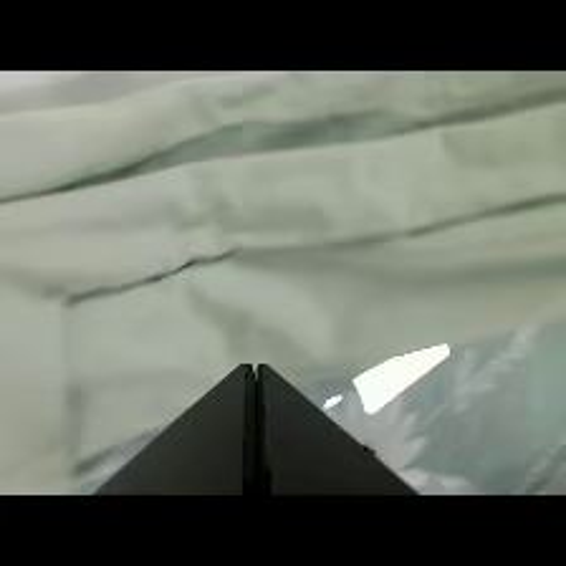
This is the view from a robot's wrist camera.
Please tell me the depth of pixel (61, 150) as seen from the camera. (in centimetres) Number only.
27.7
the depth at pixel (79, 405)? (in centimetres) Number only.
28.6
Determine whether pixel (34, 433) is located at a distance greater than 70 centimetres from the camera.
no
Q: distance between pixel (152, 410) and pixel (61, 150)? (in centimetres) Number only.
13.3
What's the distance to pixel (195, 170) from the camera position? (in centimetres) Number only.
31.3
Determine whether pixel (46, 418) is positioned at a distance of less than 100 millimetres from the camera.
no
